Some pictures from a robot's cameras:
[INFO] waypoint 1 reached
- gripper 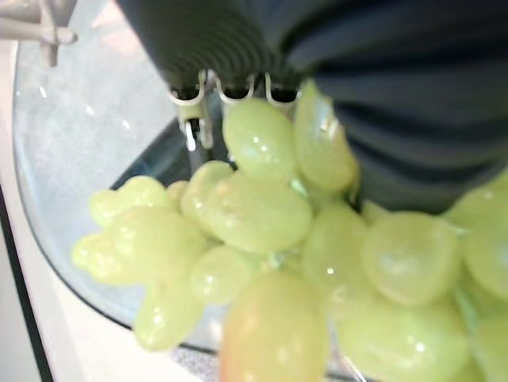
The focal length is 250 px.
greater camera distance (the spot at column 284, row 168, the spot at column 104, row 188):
the spot at column 104, row 188
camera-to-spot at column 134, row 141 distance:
22.7 cm
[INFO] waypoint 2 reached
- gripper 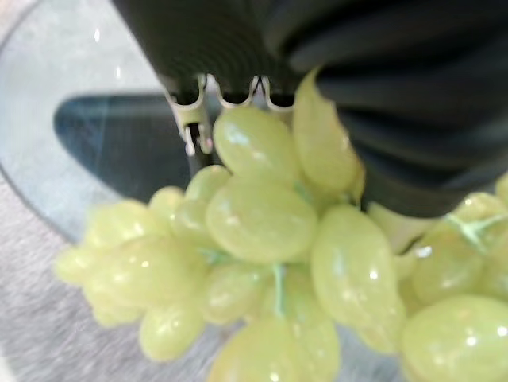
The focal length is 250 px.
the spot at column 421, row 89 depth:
4.1 cm
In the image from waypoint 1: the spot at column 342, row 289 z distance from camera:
7.8 cm
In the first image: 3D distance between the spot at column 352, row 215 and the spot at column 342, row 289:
2.4 cm
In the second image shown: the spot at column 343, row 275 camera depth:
7.0 cm
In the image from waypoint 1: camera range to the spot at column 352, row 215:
8.4 cm
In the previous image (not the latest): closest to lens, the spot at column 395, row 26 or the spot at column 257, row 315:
the spot at column 395, row 26
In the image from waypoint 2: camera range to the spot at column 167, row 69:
7.7 cm
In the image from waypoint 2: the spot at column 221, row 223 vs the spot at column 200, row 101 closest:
the spot at column 221, row 223
